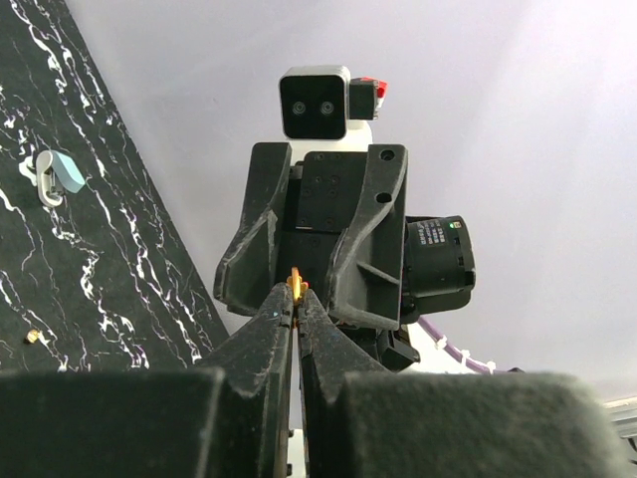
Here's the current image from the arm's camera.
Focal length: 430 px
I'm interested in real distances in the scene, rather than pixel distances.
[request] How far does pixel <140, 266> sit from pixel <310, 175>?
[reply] ~45.7 cm
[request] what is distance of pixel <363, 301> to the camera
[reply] ~20.7 cm
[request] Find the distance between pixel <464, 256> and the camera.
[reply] ~29.9 cm
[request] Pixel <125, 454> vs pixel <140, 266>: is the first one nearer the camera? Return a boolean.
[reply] True
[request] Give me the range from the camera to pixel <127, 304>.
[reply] ~57.2 cm
